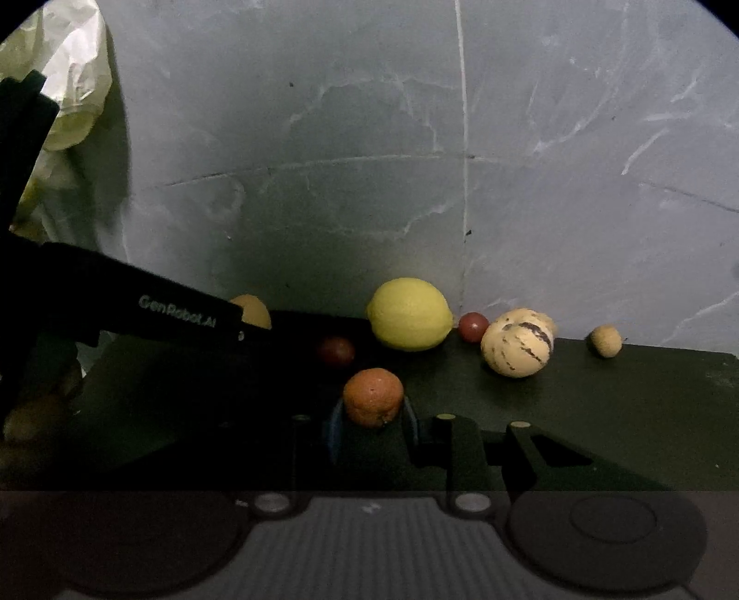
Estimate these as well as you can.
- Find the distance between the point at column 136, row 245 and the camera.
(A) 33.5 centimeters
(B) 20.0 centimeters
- (A) 33.5 centimeters
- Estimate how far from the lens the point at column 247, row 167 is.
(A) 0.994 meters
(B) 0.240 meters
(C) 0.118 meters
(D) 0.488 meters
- (B) 0.240 meters
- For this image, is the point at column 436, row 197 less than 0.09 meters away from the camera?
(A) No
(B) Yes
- (A) No
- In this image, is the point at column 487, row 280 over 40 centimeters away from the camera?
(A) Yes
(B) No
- (B) No
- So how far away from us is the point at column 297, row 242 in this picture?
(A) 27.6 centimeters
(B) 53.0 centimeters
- (A) 27.6 centimeters
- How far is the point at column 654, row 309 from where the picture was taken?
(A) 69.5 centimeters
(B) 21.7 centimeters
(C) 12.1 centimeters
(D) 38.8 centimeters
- (B) 21.7 centimeters
